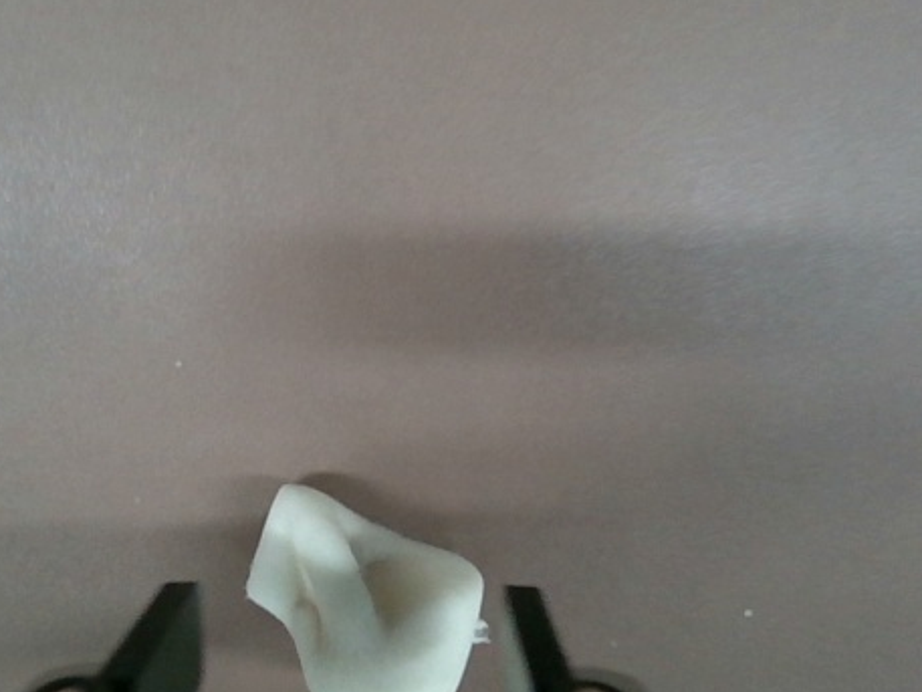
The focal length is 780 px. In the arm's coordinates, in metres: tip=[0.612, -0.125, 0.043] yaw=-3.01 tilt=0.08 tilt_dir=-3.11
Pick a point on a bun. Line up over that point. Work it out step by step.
Bun: at (362, 630)
Where the gripper would land: (347, 617)
Offset right in the image ≈ 0.003 m
Offset up in the image ≈ -0.002 m
Image right, in the arm's axes = (cos(yaw), sin(yaw)) = (cos(-3.01), sin(-3.01)) = (-0.991, -0.131)
Image up, in the arm's axes = (-sin(yaw), cos(yaw)) = (0.131, -0.991)
Move = offset right · image right + offset up · image up = 0.003 · (-0.991, -0.131) + (-0.002) · (0.131, -0.991) = (-0.003, 0.002) m
Target = tip + move = (0.612, -0.125) + (-0.003, 0.002) = (0.609, -0.123) m
Distance to move = √((-0.003)² + 0.002²) = 0.004 m
Lined up already (within 0.02 m)? 0.004 < 0.02, so yes
